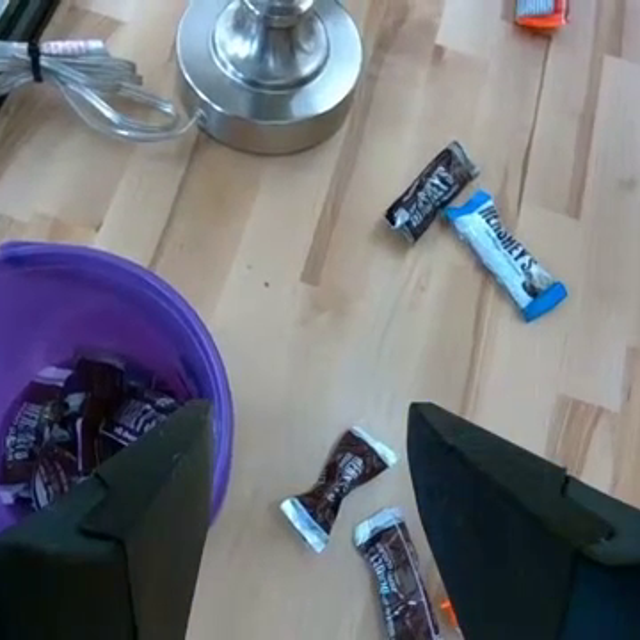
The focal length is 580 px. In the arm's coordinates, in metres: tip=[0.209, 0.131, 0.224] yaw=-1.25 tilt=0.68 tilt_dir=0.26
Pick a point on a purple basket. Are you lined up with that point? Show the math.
Purple basket: at (40, 301)
Where the gripper would land if lowered vertically: (260, 491)
Error right in the picture ≈ -0.109 m
Error up in the picture ≈ 0.082 m
Picture right, in the arm's axes = (cos(yaw), sin(yaw)) = (cos(-1.25), sin(-1.25)) = (0.315, -0.949)
Picture up, in the arm's axes = (-sin(yaw), cos(yaw)) = (0.949, 0.315)
Move = error right * picture right + error up * picture up = -0.109 * (0.315, -0.949) + 0.082 * (0.949, 0.315) = (0.043, 0.129) m
Target = tip + move = (0.209, 0.131) + (0.043, 0.129) = (0.252, 0.260) m
Length of the move = sqrt(0.043^2 + 0.129^2) = 0.136 m
Lined up (within 0.02 m)? 0.136 >= 0.02, so no
